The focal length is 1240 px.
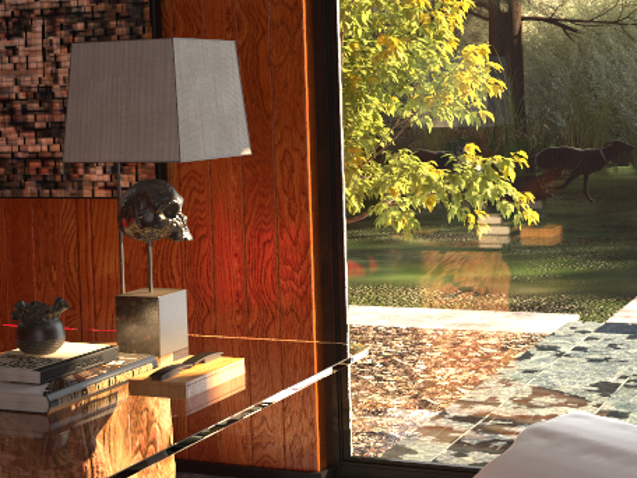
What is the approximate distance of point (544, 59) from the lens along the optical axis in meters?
3.60

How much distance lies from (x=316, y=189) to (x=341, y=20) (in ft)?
1.77

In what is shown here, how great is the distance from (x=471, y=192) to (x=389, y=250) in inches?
13.2

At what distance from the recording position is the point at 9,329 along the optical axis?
3.39 metres

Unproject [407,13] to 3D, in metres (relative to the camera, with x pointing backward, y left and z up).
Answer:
(-3.77, -0.27, 0.69)

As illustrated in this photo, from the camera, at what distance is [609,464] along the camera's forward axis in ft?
7.62

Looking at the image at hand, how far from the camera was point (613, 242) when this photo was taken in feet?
11.7

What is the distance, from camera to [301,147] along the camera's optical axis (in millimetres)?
3895

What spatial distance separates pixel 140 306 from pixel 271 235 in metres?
1.08

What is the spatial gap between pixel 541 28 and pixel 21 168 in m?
1.84

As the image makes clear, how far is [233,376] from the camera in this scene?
2.68 m

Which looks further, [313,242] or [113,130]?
[313,242]

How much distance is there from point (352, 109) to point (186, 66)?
1.17 metres

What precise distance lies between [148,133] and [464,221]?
130 centimetres

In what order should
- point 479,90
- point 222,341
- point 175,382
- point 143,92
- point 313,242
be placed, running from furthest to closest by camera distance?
point 313,242 → point 479,90 → point 222,341 → point 143,92 → point 175,382

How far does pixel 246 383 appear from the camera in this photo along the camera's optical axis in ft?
8.63

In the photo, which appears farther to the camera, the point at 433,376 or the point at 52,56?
the point at 52,56

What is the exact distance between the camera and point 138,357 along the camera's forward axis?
9.04 feet

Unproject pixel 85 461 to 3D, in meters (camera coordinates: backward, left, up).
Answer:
(-2.12, 0.38, -0.37)

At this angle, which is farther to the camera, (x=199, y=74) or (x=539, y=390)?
(x=539, y=390)

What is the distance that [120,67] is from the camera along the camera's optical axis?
2804mm

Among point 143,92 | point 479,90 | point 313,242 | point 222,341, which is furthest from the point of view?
point 313,242

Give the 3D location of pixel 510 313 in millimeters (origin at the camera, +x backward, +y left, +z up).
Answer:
(-3739, -581, -226)
